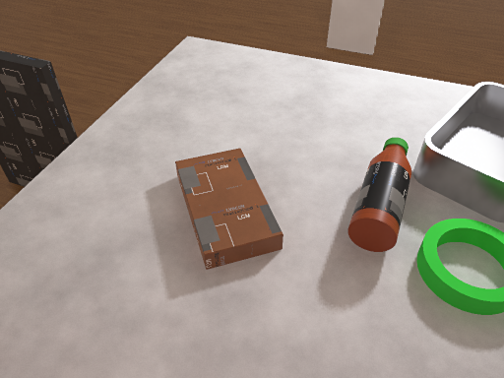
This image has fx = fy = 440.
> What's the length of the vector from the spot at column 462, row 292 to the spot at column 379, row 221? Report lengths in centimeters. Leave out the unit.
9.9
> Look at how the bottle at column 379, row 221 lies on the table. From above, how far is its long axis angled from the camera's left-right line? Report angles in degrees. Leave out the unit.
68
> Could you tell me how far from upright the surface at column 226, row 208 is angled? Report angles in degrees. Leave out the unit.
90
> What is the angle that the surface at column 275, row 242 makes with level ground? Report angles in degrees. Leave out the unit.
90
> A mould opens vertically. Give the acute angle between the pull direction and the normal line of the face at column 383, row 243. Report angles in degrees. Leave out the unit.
90
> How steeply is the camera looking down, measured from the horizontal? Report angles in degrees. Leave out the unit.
44
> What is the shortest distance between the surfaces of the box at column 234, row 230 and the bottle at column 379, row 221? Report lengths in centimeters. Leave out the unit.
7.0
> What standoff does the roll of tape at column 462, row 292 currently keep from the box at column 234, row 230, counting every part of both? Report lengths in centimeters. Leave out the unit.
14.3
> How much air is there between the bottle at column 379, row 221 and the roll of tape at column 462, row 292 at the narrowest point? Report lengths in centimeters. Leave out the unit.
2.6
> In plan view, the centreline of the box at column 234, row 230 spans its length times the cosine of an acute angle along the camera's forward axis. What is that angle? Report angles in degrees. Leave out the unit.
18
